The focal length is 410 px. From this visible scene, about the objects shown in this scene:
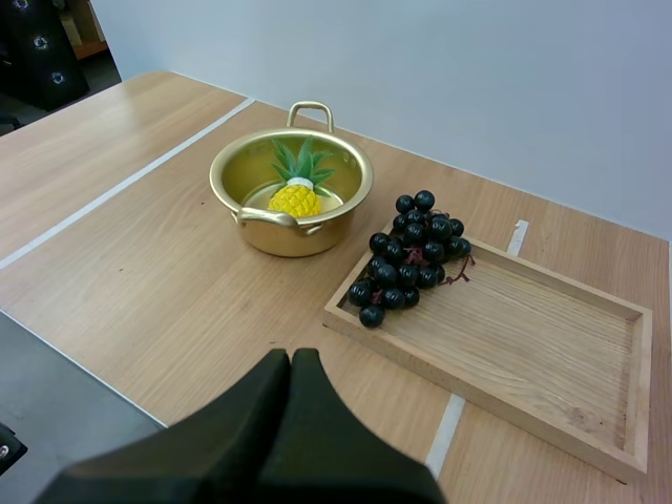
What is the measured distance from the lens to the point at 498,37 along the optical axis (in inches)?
16.94

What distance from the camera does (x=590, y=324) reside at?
0.381m

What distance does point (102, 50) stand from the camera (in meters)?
2.375

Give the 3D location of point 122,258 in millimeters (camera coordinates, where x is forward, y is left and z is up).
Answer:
(424, 226, -4)

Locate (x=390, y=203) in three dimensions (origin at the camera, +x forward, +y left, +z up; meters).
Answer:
(0.502, -0.062, 0.064)

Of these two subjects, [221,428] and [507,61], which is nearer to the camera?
[221,428]

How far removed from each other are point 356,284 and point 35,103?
2366mm

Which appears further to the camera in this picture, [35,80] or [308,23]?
[35,80]

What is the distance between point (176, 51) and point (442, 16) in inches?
18.05

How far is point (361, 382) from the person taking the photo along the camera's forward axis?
0.342 m

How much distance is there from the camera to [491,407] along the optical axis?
1.062ft

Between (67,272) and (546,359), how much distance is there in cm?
46.3

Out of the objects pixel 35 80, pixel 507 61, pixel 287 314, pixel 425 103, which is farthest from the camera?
pixel 35 80

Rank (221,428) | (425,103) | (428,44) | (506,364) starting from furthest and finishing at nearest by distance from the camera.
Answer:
(425,103) > (428,44) > (506,364) > (221,428)

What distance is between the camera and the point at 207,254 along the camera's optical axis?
43.2 cm

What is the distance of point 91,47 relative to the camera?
216.3cm

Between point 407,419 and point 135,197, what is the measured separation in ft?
1.301

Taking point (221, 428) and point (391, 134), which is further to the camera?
point (391, 134)

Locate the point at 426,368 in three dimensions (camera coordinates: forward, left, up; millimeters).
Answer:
(337, -72, -93)

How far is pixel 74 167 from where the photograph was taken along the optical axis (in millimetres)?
525

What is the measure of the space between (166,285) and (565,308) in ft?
1.280

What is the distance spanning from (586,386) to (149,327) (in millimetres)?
383

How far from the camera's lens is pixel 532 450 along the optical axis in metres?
0.310
